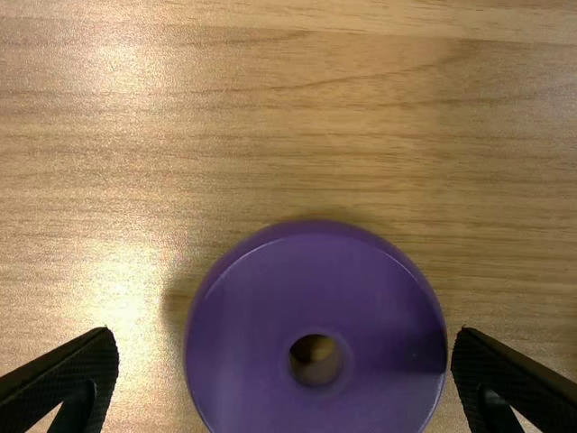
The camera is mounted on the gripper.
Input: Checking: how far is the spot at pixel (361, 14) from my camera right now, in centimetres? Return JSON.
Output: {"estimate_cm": 10.9}
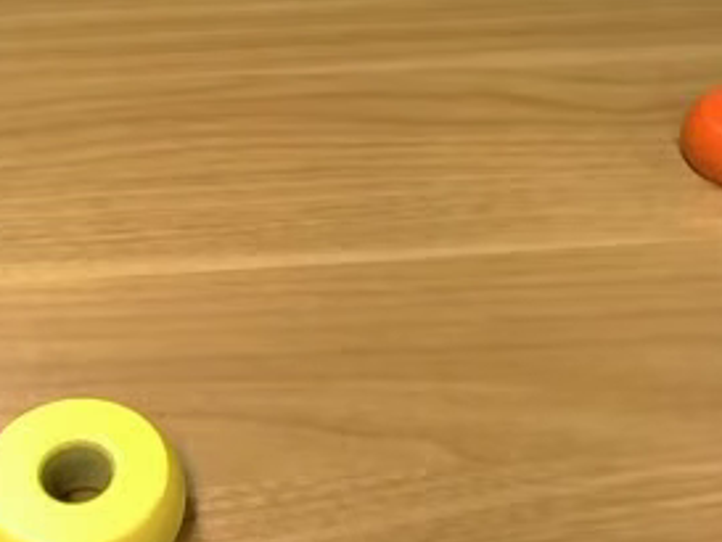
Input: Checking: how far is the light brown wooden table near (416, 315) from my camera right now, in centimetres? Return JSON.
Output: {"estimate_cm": 30.4}
